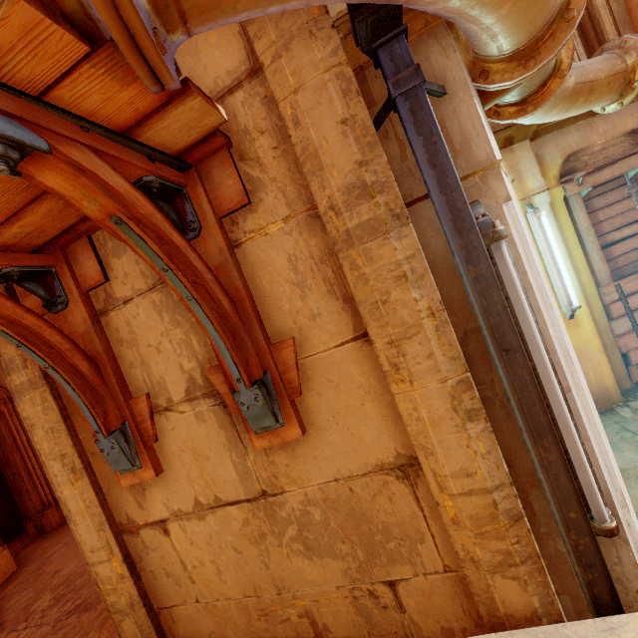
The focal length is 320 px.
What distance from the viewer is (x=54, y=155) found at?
1.03m

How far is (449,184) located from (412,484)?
1451mm

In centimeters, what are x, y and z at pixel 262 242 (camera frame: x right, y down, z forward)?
(-29, -40, 166)

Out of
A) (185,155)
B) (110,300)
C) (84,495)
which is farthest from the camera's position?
(84,495)

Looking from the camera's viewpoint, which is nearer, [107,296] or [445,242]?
[445,242]

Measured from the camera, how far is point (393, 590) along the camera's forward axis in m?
1.74

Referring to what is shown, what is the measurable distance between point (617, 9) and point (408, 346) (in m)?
6.98

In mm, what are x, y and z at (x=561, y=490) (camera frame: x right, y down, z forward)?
(1081, 766, 1421)

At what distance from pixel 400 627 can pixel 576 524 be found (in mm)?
1105

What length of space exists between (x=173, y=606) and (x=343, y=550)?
1373 mm

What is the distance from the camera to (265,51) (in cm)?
143

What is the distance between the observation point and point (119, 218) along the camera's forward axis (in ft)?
4.11

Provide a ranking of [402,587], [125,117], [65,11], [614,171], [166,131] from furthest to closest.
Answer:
[614,171]
[402,587]
[166,131]
[125,117]
[65,11]

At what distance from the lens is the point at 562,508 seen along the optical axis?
4.69 feet

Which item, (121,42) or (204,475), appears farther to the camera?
(204,475)

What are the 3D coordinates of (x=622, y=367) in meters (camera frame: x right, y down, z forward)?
(4.47, 0.71, 4.70)

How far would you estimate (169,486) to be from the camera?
204 centimetres

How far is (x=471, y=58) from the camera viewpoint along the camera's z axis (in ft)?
6.52

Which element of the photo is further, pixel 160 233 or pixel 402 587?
pixel 402 587

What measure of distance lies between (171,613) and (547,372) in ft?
9.26

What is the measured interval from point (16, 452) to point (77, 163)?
11.1 meters

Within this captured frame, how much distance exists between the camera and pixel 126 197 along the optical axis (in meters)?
1.22

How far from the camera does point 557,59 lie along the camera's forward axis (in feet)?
8.07
